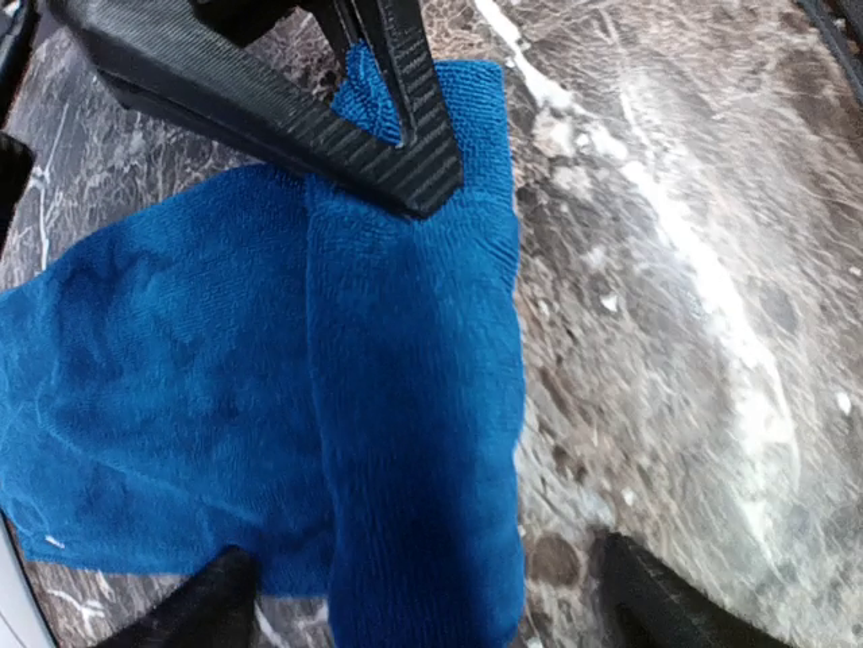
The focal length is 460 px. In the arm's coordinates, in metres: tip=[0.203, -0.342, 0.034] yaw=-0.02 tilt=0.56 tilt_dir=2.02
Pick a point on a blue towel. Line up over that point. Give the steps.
Blue towel: pixel (267, 365)
Spot straight below the gripper: (431, 571)
Error right in the picture ≈ -0.045 m
Error up in the picture ≈ 0.046 m
Picture right, in the arm's axes = (cos(yaw), sin(yaw)) = (cos(-0.02), sin(-0.02)) = (1.000, -0.020)
Picture up, in the arm's axes = (-sin(yaw), cos(yaw)) = (0.020, 1.000)
Move = error right · picture right + error up · picture up = -0.045 · (1.000, -0.020) + 0.046 · (0.020, 1.000) = (-0.044, 0.047) m
Target = tip + move = (0.203, -0.342) + (-0.044, 0.047) = (0.159, -0.295) m
Length of the move = √((-0.044)² + 0.047²) = 0.064 m
Already lined up (within 0.02 m)? 0.064 ≥ 0.02, so no
